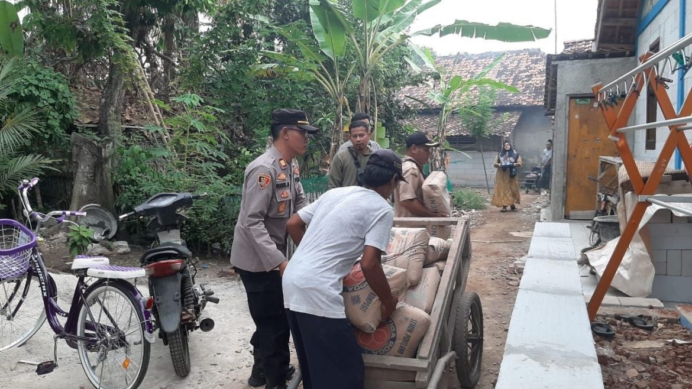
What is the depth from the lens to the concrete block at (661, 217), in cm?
494.1
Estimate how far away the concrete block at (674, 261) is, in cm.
493.8
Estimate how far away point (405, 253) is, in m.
3.041
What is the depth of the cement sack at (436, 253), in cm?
330.5
